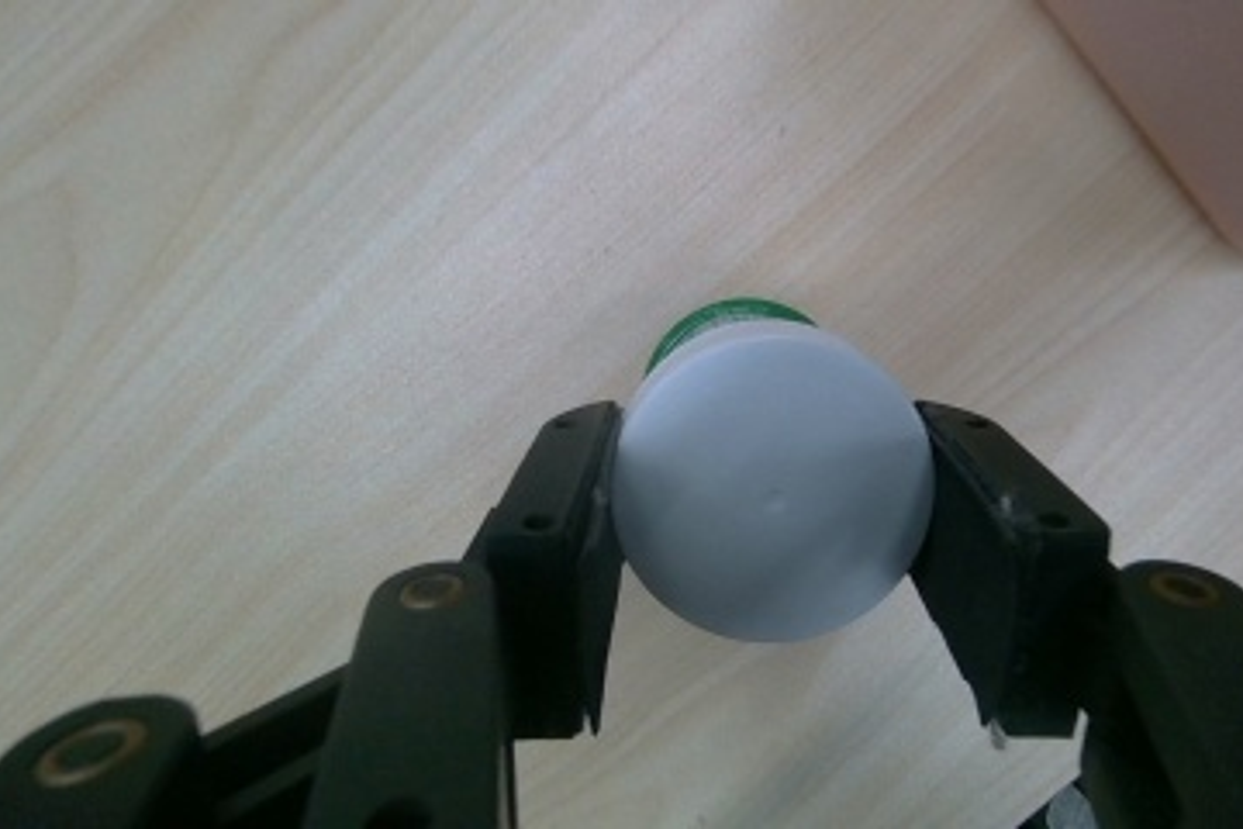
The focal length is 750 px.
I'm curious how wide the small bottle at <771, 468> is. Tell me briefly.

Around 3.9 centimetres across.

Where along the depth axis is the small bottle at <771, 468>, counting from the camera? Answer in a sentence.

It's roughly 8.9 centimetres from the lens.

